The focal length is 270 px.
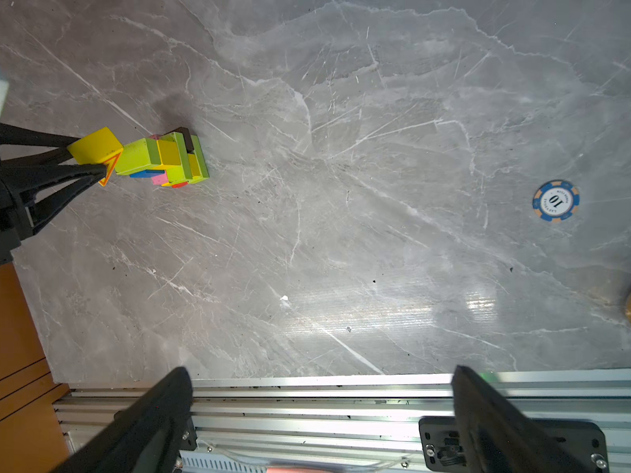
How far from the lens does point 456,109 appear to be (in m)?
0.288

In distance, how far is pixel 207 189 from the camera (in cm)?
40.8

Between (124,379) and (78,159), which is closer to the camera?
(78,159)

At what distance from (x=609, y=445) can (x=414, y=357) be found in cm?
22.0

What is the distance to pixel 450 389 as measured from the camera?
351mm

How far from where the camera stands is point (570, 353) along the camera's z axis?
297 millimetres

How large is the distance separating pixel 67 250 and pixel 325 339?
0.539 m

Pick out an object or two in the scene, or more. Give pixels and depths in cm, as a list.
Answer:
- grey marble tabletop (462,303): 32.3 cm

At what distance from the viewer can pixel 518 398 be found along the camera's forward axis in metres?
0.328

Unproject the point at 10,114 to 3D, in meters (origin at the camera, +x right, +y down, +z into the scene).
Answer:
(-0.586, -0.221, 0.516)

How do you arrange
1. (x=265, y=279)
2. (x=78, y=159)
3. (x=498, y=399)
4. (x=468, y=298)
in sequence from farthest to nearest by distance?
(x=265, y=279)
(x=468, y=298)
(x=78, y=159)
(x=498, y=399)

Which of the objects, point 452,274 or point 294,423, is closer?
point 452,274

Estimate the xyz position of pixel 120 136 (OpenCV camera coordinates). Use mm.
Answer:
(-323, -155, 443)

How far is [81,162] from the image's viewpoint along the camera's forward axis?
0.835 ft

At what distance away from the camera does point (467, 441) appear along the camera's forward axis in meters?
0.087

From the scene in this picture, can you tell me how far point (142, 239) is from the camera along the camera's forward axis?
46.8cm

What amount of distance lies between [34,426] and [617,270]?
3.522ft

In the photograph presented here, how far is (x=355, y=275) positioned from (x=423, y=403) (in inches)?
7.61
